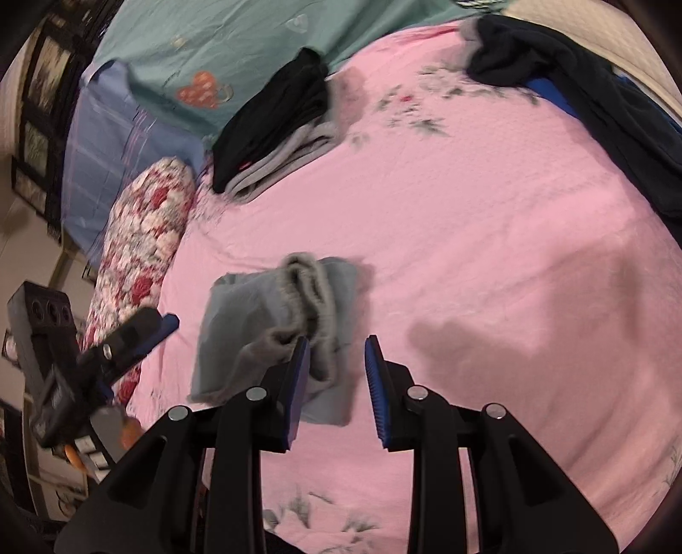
**Less than 30 centimetres between the lens and the surface at 461,243? Answer yes or no.**
yes

**need distance the surface at 519,431 to the ribbed waistband at 309,294
I need it in cm. Roughly is fine.**
19 centimetres

**How far is the ribbed waistband at 309,294 from me, looking through this camera (cm)? Roughly is fine.**
22 centimetres

**The surface at 469,169 or the surface at 519,431, farther from camera?**
the surface at 469,169

**The surface at 266,225 or the surface at 457,151: which one is nearer the camera?**
the surface at 457,151

**If I'm looking through this camera, how far away is the surface at 234,266 (cm)? Roughly is fine.**
39 centimetres

**Is the gap between the camera and the surface at 326,427 smaller than 10 centimetres? Answer yes or no.**
no

**Estimate the distance that separates the surface at 326,427 and the surface at 457,151. I need it in cm. Roughly is fine.**
29 centimetres

